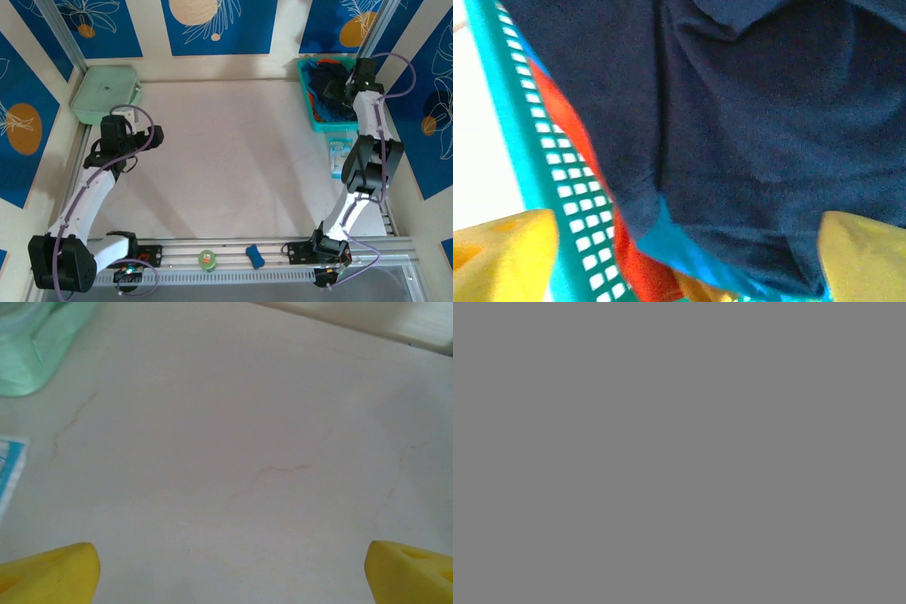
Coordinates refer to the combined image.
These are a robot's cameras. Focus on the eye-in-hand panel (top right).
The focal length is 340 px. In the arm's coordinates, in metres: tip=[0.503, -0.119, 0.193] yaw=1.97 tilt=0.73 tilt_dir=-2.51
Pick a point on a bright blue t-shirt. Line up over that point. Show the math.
Bright blue t-shirt: pixel (678, 247)
Spot straight below the gripper: (712, 213)
Offset right in the image ≈ -0.024 m
Offset up in the image ≈ -0.021 m
Image right, in the arm's axes = (cos(yaw), sin(yaw)) = (cos(1.97), sin(1.97)) = (-0.389, 0.921)
Image up, in the arm's axes = (-sin(yaw), cos(yaw)) = (-0.921, -0.389)
Move = offset right × image right + offset up × image up = -0.024 × (-0.389, 0.921) + (-0.021) × (-0.921, -0.389) = (0.029, -0.014) m
Target = tip + move = (0.503, -0.119) + (0.029, -0.014) = (0.532, -0.133) m
Length of the move = √(0.029² + (-0.014)²) = 0.032 m
Already lined up (within 0.02 m)? 0.032 ≥ 0.02, so no
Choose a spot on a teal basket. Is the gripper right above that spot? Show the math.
Teal basket: pixel (541, 158)
Spot straight below the gripper: (712, 213)
Offset right in the image ≈ -0.102 m
Offset up in the image ≈ 0.027 m
Image right, in the arm's axes = (cos(yaw), sin(yaw)) = (cos(1.97), sin(1.97)) = (-0.389, 0.921)
Image up, in the arm's axes = (-sin(yaw), cos(yaw)) = (-0.921, -0.389)
Move = offset right × image right + offset up × image up = -0.102 × (-0.389, 0.921) + 0.027 × (-0.921, -0.389) = (0.015, -0.104) m
Target = tip + move = (0.503, -0.119) + (0.015, -0.104) = (0.518, -0.223) m
Length of the move = √(0.015² + (-0.104)²) = 0.105 m
Lined up (within 0.02 m)? 0.105 ≥ 0.02, so no
